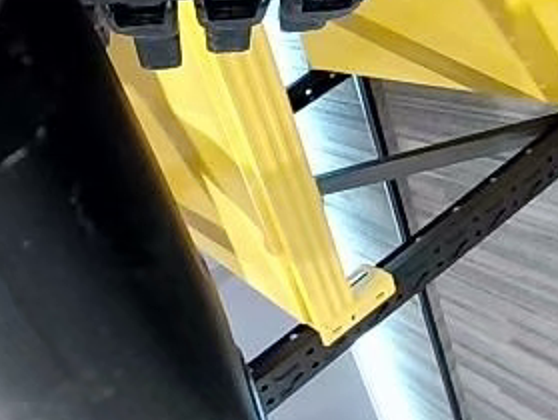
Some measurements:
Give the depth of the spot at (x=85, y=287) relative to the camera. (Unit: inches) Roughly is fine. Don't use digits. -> Three inches
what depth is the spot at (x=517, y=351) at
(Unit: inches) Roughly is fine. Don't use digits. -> Fifty-eight inches
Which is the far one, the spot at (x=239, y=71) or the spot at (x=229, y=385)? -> The spot at (x=239, y=71)
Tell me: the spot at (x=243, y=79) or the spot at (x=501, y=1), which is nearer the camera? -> The spot at (x=243, y=79)
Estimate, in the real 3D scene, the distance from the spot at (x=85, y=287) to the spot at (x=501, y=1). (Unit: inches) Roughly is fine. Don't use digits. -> Thirty inches
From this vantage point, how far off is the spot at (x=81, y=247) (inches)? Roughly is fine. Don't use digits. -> Three inches
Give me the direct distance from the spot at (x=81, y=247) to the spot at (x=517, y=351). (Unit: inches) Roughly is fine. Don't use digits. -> Sixty-one inches
